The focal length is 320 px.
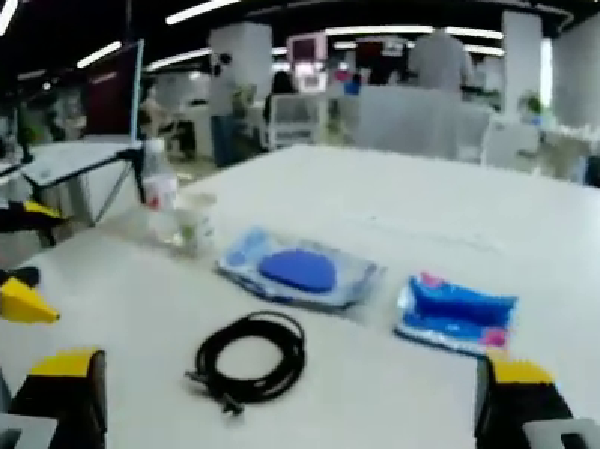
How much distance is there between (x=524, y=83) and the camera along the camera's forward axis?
3977 millimetres

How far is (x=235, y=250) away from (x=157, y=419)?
274 millimetres

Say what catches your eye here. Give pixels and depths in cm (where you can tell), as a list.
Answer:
- blue pad packet (298,272): 41.3 cm
- cable (250,359)

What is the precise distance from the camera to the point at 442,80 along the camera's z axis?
2.237 m

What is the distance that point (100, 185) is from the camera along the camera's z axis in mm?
1660

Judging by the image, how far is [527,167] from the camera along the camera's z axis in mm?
3642

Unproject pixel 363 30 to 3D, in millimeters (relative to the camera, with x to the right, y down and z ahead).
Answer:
(1179, -3494, 4929)

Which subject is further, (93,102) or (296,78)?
(296,78)

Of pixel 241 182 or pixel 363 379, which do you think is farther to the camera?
pixel 241 182

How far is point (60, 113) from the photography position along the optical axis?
3945 millimetres

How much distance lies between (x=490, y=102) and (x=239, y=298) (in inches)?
218.74

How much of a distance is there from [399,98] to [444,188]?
0.682 m

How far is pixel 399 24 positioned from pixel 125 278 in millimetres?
6020

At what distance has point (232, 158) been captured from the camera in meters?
3.687

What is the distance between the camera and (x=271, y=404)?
243 mm

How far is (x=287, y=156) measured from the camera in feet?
3.468

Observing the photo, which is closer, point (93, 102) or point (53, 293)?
point (53, 293)

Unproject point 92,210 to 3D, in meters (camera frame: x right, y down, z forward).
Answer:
(-1.264, -0.077, 1.653)
